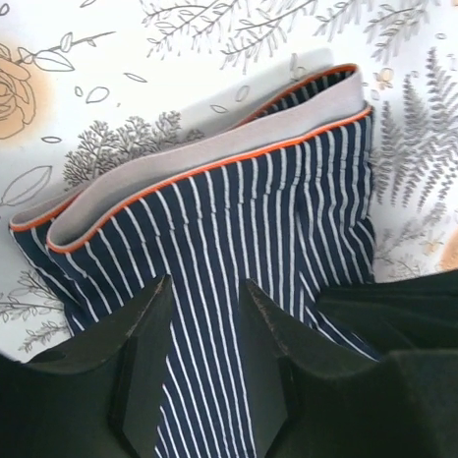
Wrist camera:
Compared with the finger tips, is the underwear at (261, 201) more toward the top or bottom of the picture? The underwear at (261, 201) is closer to the top edge than the finger tips.
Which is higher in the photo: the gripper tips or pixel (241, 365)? The gripper tips are higher in the photo.
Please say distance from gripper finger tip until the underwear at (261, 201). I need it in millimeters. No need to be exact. 56mm from the fingertips.
